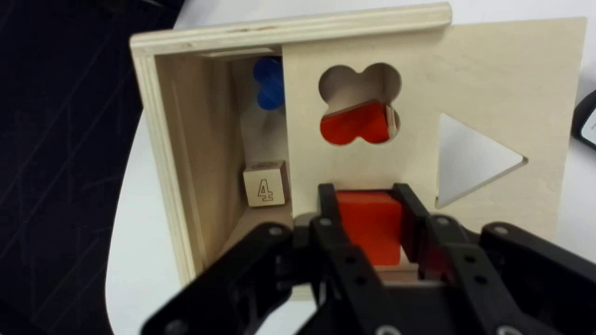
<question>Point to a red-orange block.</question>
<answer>column 372, row 228</answer>
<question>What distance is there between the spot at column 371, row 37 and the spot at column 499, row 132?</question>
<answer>7.8 centimeters.</answer>
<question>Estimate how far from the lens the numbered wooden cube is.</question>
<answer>27.8 centimeters.</answer>
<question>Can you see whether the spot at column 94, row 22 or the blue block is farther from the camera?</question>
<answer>The spot at column 94, row 22.</answer>
